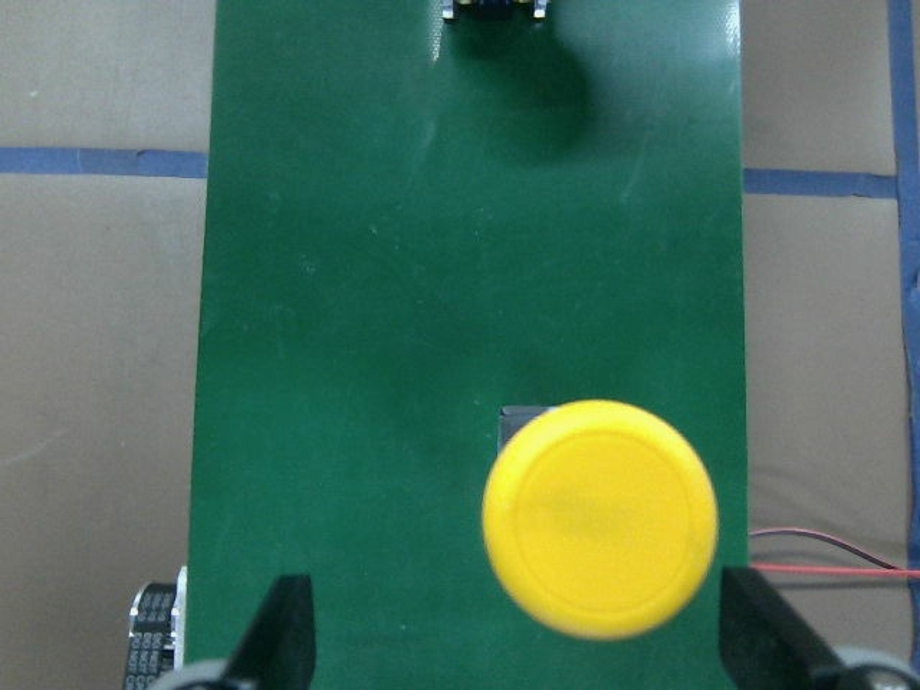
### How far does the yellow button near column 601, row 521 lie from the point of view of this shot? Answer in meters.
The yellow button near column 601, row 521 is at a depth of 0.135 meters.

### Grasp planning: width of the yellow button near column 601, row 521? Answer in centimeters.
The real width of the yellow button near column 601, row 521 is roughly 4.9 centimeters.

